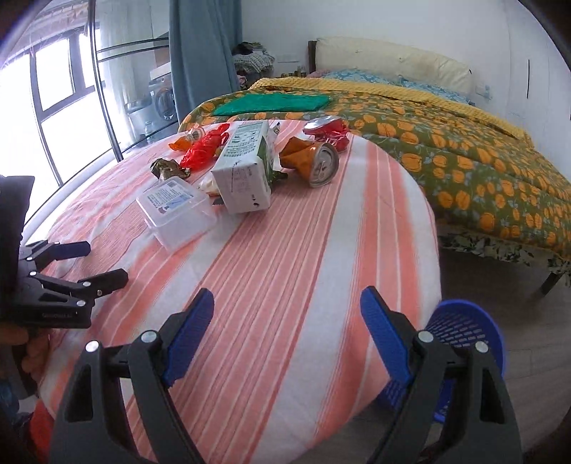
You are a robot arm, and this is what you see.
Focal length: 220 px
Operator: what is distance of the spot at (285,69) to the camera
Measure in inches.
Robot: 78.7
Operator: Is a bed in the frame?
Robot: Yes
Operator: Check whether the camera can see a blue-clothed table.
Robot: No
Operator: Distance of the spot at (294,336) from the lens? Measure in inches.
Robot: 5.0
